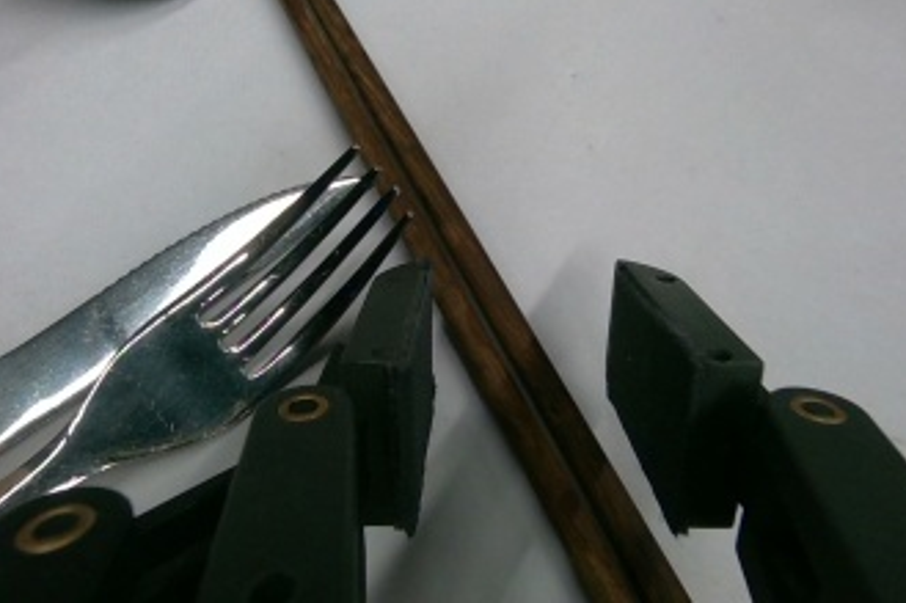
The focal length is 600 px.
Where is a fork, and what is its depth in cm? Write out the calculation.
Location: (194, 373)
Edge pixels: (116, 357), (188, 441)
Size in pixels = sqrt((188 - 116)^2 + (441 - 357)^2) = 111 px
Real size: about 2.0 cm
Distance from the camera = focal length * real size / size in pixels = 600 * 2.0 / 111 = 10.8 cm
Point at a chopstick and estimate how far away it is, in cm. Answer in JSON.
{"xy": [609, 543], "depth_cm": 9.0}
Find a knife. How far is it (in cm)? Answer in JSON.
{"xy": [26, 389], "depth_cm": 10.1}
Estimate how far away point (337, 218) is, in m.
0.124
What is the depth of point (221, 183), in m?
0.125
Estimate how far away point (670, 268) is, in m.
0.130
